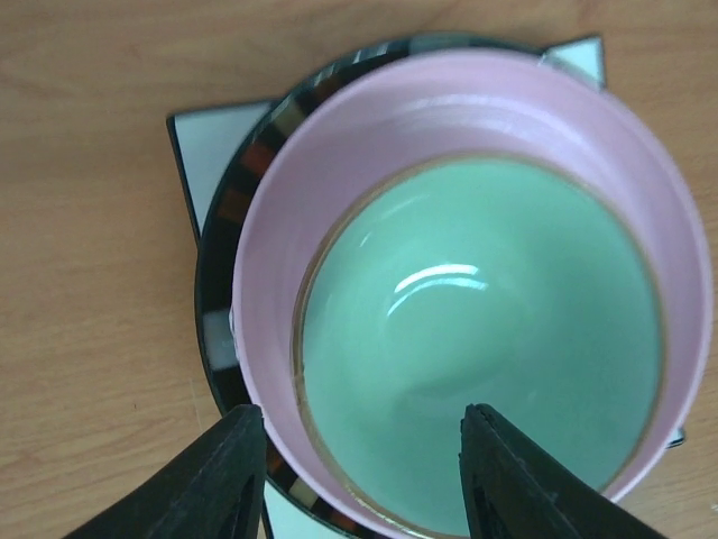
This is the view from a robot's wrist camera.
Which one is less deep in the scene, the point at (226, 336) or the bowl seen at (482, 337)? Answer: the point at (226, 336)
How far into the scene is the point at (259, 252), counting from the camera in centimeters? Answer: about 16.7 cm
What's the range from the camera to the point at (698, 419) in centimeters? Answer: about 25.5 cm
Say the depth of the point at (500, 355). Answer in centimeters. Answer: about 19.8 cm
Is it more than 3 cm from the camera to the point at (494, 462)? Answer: yes
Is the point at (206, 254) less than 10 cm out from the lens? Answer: no
